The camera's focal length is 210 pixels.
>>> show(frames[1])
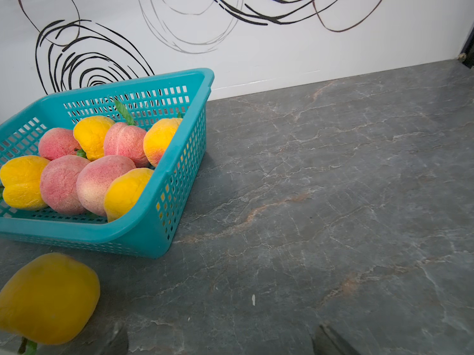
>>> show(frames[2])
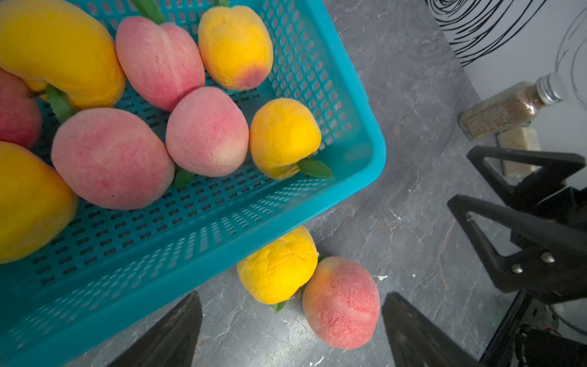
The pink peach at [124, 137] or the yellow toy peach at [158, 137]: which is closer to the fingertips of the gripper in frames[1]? the yellow toy peach
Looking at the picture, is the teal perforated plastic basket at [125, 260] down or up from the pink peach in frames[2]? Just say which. down
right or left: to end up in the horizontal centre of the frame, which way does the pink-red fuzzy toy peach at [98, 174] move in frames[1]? right
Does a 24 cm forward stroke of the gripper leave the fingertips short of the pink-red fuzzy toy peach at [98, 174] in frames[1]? nope
